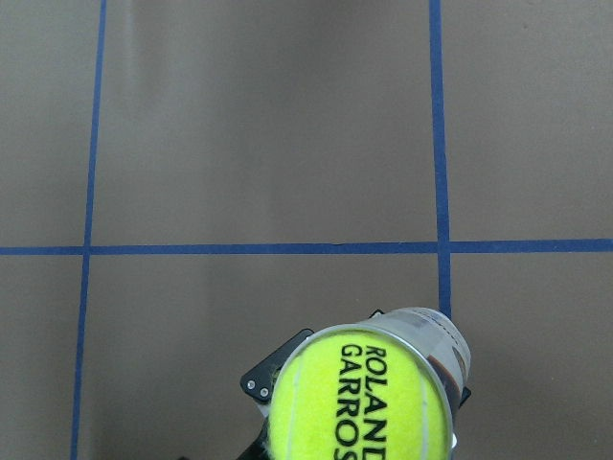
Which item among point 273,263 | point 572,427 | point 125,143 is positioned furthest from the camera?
point 125,143

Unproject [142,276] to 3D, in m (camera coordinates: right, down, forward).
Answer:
(-0.181, 0.053, 0.486)

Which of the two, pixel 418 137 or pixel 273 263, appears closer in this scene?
pixel 418 137

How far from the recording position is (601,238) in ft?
1.12

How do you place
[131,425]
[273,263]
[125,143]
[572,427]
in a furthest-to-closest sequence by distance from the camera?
[125,143]
[131,425]
[273,263]
[572,427]

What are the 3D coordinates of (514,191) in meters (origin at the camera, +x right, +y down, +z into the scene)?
(0.172, -0.031, 0.364)

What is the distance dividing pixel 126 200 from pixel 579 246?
450 millimetres

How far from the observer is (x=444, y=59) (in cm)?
39.6

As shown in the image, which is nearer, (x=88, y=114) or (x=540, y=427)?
(x=540, y=427)

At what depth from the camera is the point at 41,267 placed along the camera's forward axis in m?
0.54

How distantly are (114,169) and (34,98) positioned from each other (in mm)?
177

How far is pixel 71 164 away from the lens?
54.0 centimetres

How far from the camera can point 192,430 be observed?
446 millimetres

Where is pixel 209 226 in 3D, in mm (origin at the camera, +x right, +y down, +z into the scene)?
(-102, -2, 463)

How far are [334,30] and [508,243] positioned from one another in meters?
0.26

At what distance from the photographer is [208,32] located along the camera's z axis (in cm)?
48.9

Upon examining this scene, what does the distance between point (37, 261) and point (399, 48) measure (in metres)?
0.48

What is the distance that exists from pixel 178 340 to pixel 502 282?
319 mm

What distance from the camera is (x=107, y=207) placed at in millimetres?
513

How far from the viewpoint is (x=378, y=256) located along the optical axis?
39.8cm

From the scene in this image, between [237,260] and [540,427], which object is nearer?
[540,427]

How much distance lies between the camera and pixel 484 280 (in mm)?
366

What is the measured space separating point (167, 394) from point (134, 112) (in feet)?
1.04
